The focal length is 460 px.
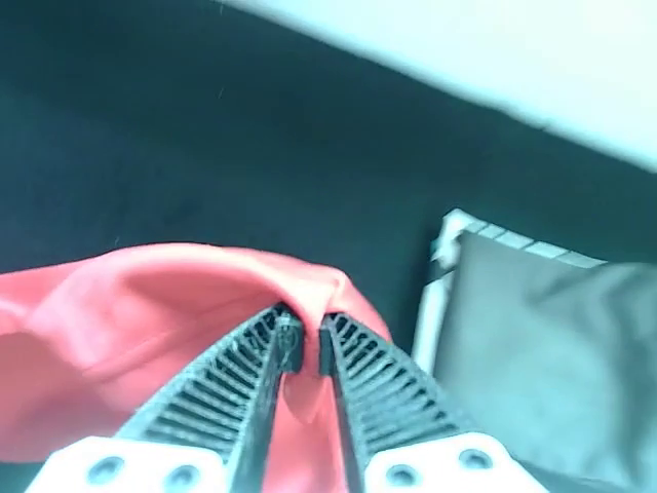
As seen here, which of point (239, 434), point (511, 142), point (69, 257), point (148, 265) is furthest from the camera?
point (511, 142)

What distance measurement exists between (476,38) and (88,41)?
341 millimetres

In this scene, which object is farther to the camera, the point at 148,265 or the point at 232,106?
the point at 232,106

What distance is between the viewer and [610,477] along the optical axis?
0.34 metres

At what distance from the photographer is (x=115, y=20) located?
0.41 meters

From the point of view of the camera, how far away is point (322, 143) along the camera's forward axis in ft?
1.33

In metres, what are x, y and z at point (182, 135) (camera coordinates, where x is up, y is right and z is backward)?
(0.087, -0.117, -0.388)

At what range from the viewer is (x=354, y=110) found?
420mm

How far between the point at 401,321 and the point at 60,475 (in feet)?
1.03

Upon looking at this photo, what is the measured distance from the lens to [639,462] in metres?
0.34

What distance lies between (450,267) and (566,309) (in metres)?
0.10

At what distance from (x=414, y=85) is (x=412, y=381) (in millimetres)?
388

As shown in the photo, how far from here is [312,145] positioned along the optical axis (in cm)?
40.3

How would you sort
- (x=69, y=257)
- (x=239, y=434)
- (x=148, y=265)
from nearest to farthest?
(x=239, y=434) < (x=148, y=265) < (x=69, y=257)

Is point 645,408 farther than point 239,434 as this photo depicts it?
Yes

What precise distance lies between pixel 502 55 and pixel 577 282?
0.21 m

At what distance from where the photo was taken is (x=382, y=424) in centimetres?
8.7

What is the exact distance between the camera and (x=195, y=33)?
1.381ft

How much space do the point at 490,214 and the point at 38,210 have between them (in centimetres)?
36.3

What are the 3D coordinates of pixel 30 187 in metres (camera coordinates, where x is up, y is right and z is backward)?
(0.040, -0.223, -0.356)

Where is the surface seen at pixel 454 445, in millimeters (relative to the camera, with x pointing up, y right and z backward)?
(-34, 22, -78)

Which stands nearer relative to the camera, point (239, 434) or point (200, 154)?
point (239, 434)

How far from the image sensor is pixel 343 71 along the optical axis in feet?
1.41
